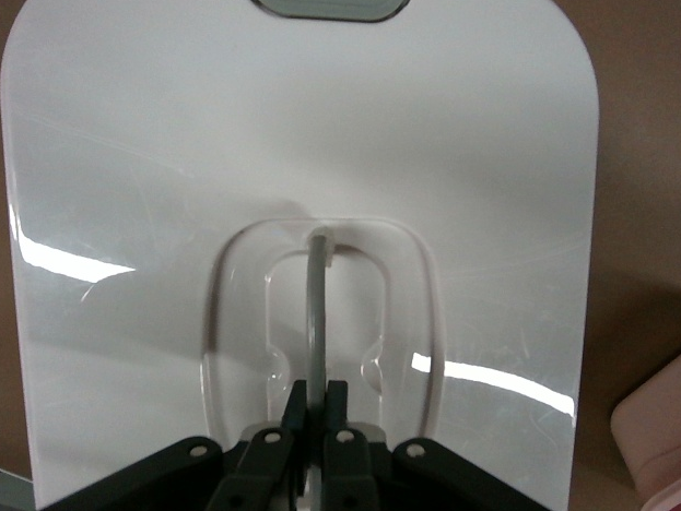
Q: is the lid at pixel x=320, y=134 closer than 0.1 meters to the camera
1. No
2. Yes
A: 1
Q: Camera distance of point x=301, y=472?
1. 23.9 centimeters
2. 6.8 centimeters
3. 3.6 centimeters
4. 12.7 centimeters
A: 4
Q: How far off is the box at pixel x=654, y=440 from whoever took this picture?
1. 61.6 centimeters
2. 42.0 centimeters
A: 2
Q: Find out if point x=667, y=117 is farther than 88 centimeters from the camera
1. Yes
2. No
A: 2
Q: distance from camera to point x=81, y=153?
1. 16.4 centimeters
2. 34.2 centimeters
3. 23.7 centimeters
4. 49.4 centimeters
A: 1
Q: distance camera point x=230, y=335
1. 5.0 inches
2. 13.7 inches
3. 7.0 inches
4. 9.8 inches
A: 3
